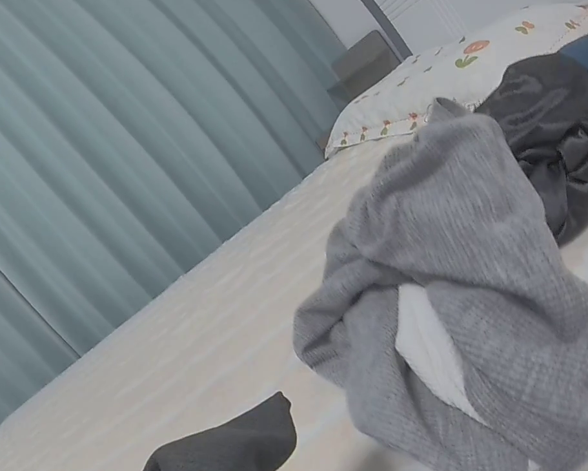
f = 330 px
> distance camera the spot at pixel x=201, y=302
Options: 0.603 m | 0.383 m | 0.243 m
0.603 m
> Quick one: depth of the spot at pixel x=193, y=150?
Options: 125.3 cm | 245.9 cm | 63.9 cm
125.3 cm
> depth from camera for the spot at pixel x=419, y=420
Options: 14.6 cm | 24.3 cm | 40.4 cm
14.6 cm
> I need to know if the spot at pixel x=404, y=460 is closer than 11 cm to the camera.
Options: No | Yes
No
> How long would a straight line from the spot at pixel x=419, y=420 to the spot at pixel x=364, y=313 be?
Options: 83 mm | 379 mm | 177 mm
83 mm
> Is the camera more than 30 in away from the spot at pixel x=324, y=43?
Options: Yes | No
Yes
